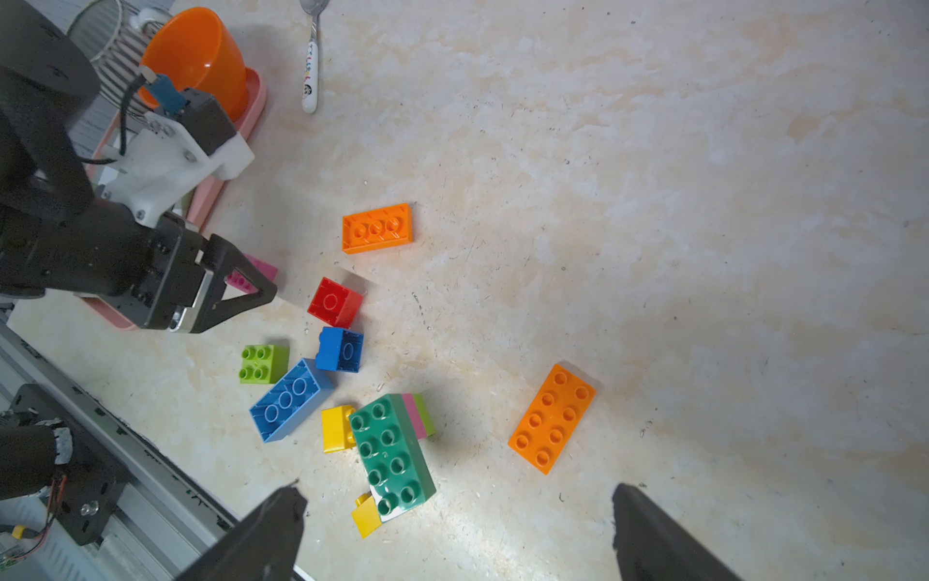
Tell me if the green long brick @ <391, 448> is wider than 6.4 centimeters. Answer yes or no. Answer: no
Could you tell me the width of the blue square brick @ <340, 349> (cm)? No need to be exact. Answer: 4 centimeters
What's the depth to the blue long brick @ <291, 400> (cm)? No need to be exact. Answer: 27 centimeters
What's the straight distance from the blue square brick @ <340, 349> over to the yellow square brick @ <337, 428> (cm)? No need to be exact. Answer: 6 centimeters
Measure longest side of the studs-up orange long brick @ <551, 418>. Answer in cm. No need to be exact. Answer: 6 centimeters
